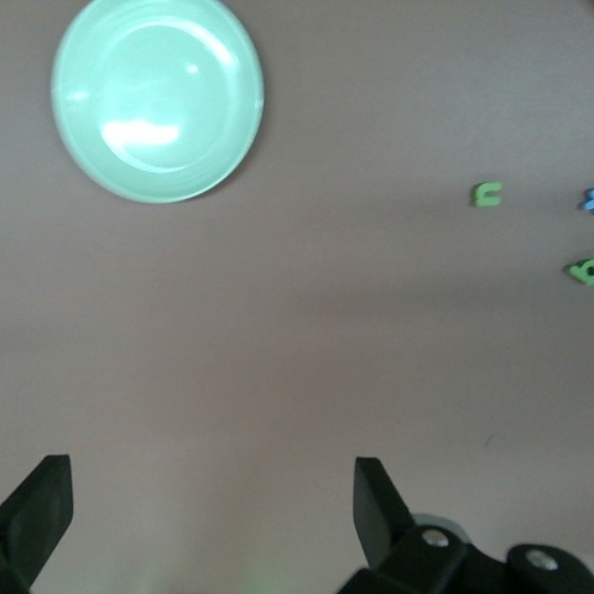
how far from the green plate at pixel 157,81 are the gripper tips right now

427 millimeters

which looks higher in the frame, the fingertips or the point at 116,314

the point at 116,314

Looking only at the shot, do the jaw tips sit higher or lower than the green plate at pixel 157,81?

lower

